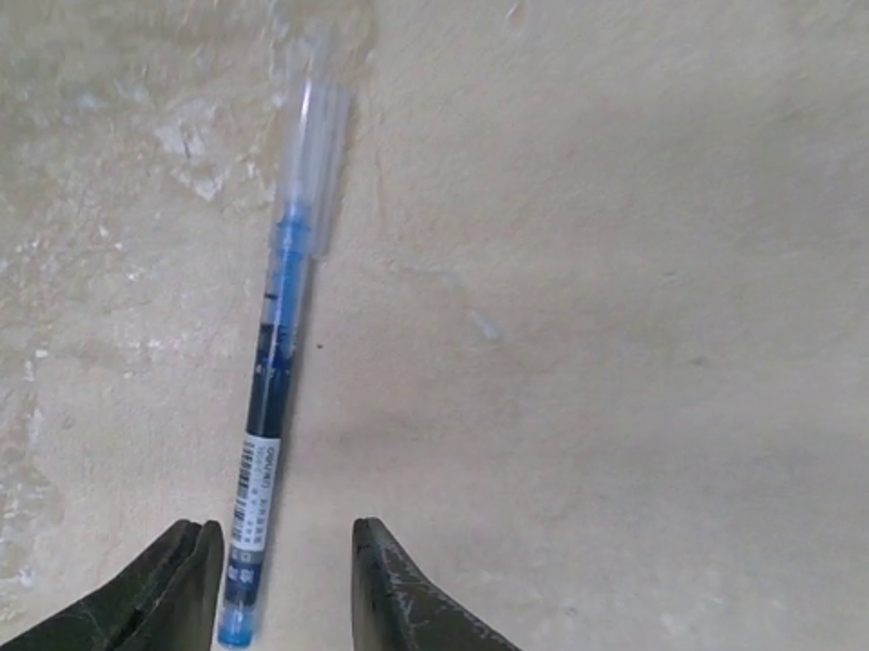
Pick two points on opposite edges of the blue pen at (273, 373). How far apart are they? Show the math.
Real size ≈ 14.5 cm
Opposite edges: (226, 646), (324, 81)
Apparent size = √((324 - 226)² + (646 - 81)²) = 573 px
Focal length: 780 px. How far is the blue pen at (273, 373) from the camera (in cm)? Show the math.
Distance from the camera = focal length × real size / apparent size = 780 × 14.5 / 573 = 19.7 cm
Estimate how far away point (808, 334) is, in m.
0.190
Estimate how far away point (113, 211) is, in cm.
19.8
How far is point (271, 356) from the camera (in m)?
0.193
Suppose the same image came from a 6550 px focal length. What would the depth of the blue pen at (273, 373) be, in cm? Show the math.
Distance from the camera = focal length × real size / apparent size = 6550 × 14.5 / 573 = 165.8 cm
